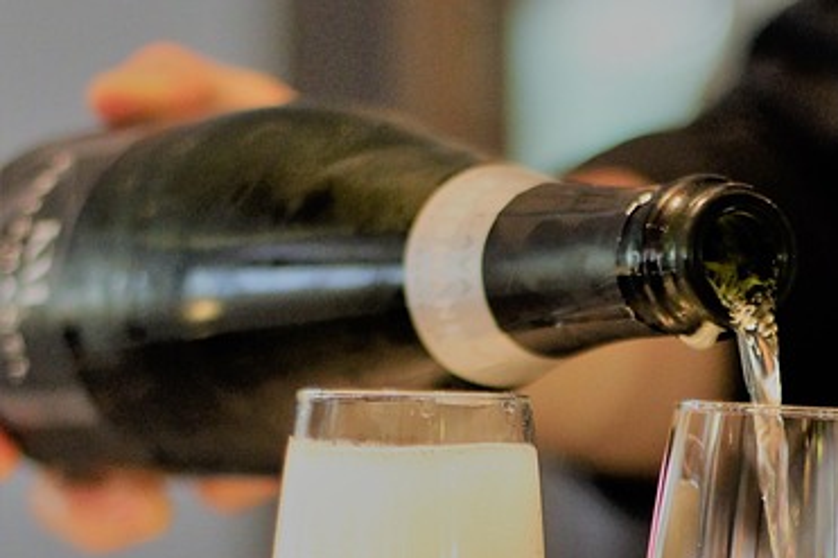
What size is the white label band along its longest edge in centimetres? Answer: 4.9 cm.
